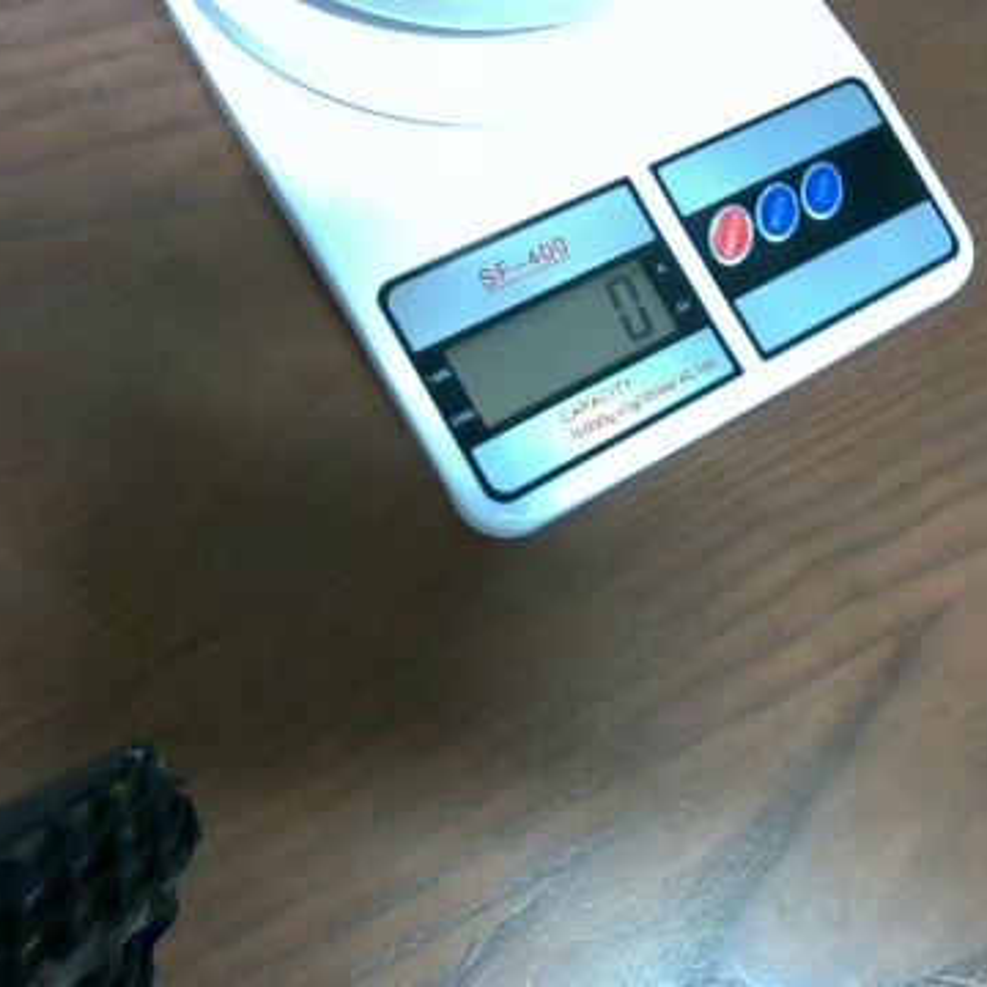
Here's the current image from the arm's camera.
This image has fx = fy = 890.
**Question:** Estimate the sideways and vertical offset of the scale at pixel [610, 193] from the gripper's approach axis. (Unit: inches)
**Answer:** 0.1 inches to the left, 1.7 inches up

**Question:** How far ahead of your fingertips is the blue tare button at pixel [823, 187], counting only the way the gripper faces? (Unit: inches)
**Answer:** approx. 6.5 inches

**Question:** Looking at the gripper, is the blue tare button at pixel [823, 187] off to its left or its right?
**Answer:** right

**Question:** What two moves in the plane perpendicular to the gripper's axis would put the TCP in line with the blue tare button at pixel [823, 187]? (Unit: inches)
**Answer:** 2.0 inches to the right, 1.7 inches up

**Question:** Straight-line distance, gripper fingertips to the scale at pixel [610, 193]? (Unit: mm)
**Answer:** approx. 157 millimetres

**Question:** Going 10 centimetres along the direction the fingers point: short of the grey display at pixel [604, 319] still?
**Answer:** yes

